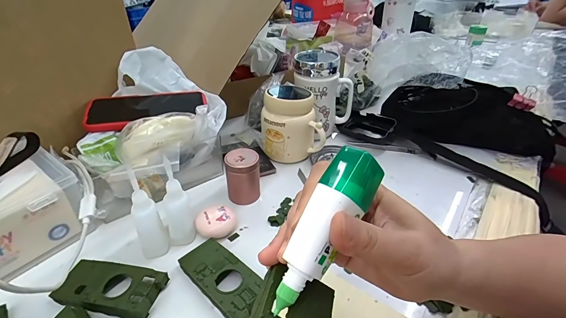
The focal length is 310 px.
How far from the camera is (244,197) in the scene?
43.0cm

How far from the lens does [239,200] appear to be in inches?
16.94

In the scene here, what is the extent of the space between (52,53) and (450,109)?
0.578m

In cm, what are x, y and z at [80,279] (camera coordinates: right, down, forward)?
(-20.6, 12.3, 31.9)

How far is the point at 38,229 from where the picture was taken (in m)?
0.339

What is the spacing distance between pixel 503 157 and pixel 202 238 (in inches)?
19.48

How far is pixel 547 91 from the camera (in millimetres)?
602

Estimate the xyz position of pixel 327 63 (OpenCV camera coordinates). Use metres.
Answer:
(0.071, -0.151, 0.495)

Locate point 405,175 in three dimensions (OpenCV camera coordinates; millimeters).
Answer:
(193, 26, 492)

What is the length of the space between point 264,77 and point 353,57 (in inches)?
9.10

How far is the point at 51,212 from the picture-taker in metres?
0.340

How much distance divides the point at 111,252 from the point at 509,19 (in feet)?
5.297

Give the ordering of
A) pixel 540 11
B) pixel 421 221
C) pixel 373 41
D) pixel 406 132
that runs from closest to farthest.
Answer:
pixel 421 221 → pixel 406 132 → pixel 373 41 → pixel 540 11

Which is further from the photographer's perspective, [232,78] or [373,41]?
[373,41]

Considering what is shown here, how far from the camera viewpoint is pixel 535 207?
0.430 metres

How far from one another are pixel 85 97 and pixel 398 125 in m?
0.498

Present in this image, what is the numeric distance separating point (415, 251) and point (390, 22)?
1.159 metres

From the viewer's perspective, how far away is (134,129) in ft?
1.299

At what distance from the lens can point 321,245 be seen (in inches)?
6.60

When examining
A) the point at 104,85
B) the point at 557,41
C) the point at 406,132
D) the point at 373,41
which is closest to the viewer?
the point at 104,85

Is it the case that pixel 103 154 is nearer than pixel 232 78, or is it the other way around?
pixel 103 154

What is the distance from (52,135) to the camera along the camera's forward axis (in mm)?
435

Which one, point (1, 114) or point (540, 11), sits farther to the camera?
point (540, 11)
